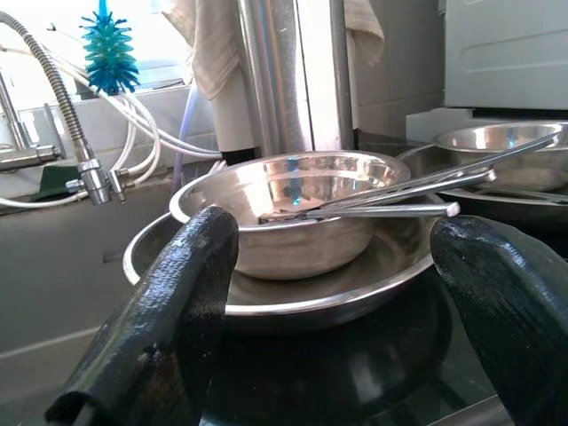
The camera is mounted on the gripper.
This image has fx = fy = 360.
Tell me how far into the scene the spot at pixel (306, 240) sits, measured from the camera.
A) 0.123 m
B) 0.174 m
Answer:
B
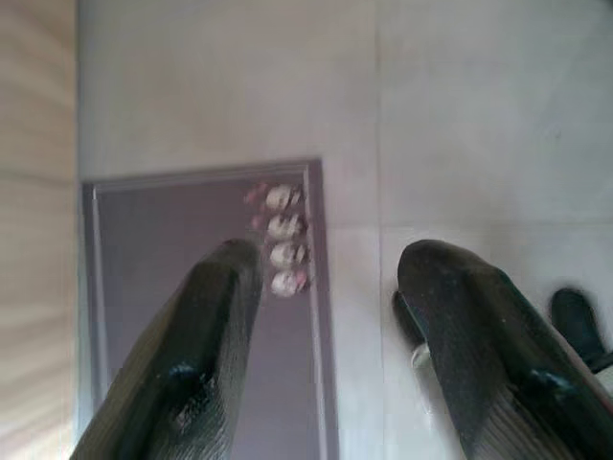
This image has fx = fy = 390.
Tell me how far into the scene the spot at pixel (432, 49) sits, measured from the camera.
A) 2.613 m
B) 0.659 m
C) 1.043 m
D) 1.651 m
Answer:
B
